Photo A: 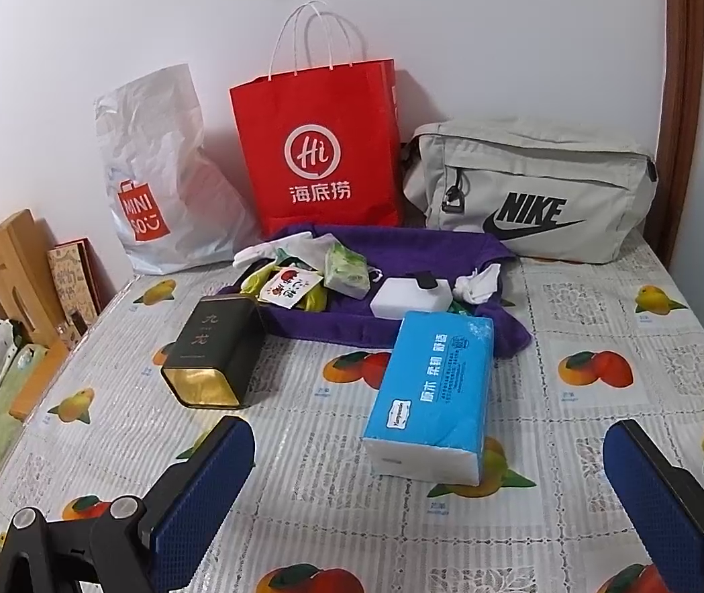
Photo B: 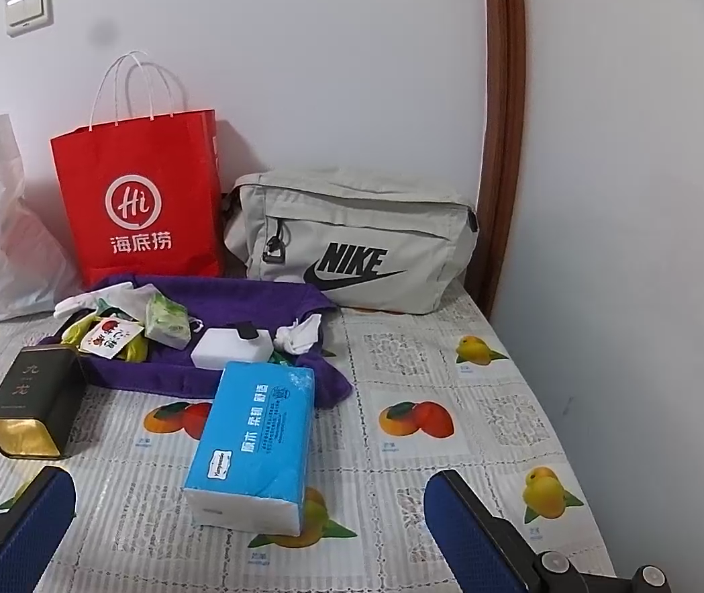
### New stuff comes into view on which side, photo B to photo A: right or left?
left

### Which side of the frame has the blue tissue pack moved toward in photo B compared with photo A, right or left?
left

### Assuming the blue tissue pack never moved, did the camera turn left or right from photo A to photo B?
right

